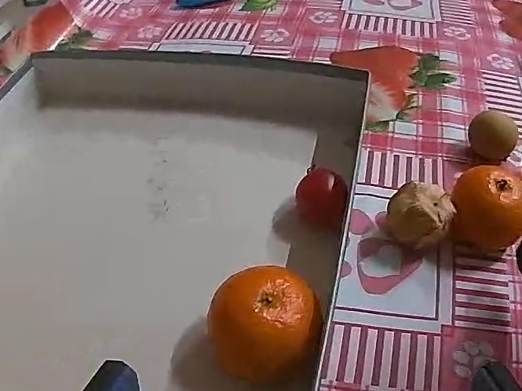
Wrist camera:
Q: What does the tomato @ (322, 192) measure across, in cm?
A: roughly 2.2cm
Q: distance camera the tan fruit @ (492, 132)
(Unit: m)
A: roughly 0.227m
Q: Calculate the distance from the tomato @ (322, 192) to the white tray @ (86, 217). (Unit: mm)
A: roughly 114mm
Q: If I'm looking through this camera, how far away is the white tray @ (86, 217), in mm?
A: roughly 218mm
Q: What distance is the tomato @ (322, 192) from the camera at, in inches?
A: roughly 8.0in
